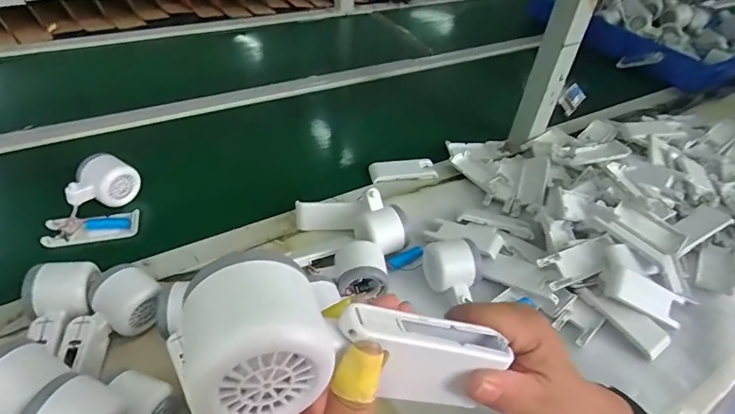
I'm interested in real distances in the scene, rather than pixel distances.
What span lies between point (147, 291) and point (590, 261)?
0.50 metres

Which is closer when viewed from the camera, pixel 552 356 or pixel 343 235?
pixel 552 356

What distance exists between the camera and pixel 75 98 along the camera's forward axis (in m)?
1.37

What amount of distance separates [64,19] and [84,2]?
0.180 feet

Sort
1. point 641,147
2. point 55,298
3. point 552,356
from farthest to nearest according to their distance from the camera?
point 641,147
point 55,298
point 552,356

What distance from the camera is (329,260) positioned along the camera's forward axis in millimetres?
519

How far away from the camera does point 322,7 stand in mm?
1125

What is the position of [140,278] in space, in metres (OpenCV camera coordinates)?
(-0.235, 0.074, 0.459)

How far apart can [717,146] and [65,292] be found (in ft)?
3.16

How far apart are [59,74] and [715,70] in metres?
1.77

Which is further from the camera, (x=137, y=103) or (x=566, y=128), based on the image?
(x=137, y=103)

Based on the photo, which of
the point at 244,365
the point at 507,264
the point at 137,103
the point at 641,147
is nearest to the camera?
the point at 244,365

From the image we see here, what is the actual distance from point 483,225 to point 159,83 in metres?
1.14

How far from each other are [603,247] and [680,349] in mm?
132

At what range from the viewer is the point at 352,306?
216mm

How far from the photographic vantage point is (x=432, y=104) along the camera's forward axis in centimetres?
92.0

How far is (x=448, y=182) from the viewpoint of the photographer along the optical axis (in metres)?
0.68

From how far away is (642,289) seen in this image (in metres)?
0.50

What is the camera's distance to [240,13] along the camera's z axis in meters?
1.04

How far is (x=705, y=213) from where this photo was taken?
24.45 inches

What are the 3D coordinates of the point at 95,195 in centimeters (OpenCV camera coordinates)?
(-34.3, -1.4, 55.6)

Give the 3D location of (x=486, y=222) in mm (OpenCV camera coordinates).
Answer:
(160, 21, 593)

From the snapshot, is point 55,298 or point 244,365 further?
point 55,298
